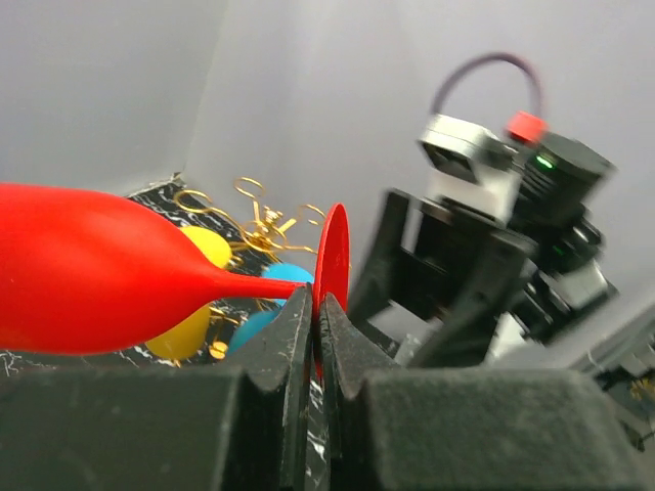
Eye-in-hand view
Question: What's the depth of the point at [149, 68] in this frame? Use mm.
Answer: 820

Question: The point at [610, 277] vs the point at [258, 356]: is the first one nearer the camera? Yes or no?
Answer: no

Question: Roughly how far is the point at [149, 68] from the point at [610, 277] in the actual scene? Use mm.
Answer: 988

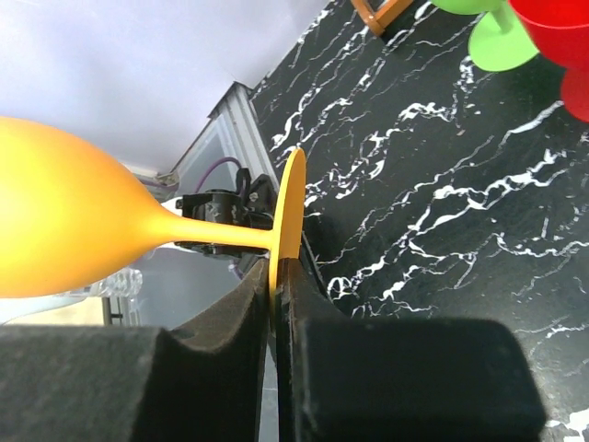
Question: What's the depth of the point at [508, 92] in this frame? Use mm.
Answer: 345

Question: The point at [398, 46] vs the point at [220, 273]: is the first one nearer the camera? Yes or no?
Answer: yes

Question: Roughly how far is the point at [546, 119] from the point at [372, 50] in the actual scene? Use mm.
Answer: 233

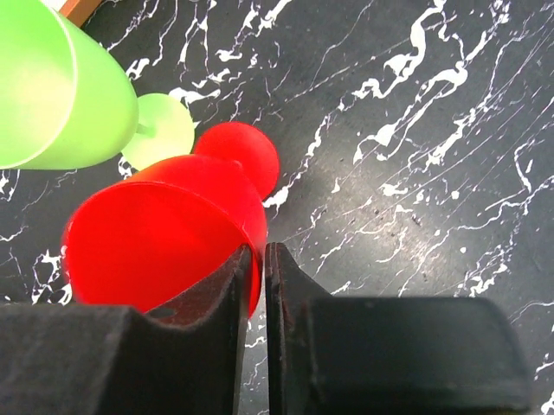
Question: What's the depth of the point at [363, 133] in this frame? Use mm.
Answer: 298

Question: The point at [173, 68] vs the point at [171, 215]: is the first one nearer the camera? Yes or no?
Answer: no

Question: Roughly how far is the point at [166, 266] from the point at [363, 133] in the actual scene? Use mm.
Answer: 206

